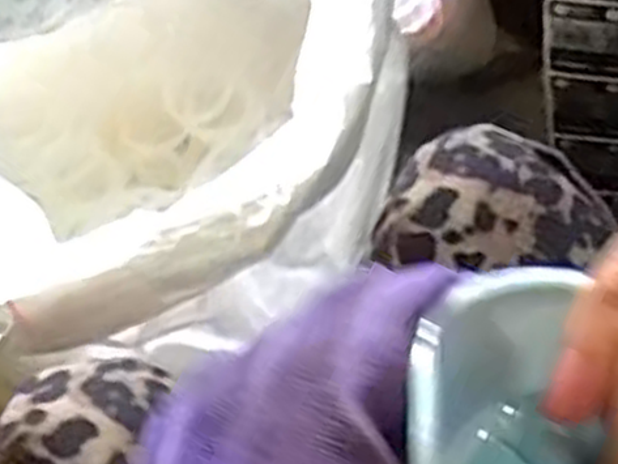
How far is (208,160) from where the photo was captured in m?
0.789

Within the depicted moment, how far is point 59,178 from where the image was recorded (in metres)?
0.774

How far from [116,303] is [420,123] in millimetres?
753

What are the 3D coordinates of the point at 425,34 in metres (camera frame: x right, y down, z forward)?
(0.112, -0.191, 0.993)

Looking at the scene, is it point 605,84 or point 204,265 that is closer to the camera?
point 204,265

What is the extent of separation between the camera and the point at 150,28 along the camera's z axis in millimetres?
787

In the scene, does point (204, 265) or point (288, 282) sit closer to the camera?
point (204, 265)

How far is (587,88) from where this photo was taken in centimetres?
68.3

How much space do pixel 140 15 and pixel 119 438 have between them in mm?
401

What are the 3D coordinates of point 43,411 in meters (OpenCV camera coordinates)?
(-0.130, 0.088, 0.496)

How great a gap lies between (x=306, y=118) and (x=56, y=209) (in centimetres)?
24.2

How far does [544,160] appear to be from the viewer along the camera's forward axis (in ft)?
1.813

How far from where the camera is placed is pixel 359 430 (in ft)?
0.524

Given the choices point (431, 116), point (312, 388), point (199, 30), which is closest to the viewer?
point (312, 388)

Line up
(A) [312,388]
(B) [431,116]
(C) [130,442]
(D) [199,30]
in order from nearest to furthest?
(A) [312,388], (C) [130,442], (D) [199,30], (B) [431,116]

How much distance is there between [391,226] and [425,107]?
29.15 inches

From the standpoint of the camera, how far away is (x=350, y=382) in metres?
0.164

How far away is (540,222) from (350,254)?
173 millimetres

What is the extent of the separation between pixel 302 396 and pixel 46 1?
24.70 inches

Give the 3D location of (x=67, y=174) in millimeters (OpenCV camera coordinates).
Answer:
(-187, -44, 776)

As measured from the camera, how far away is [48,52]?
76.0 cm

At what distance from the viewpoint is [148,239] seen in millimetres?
586
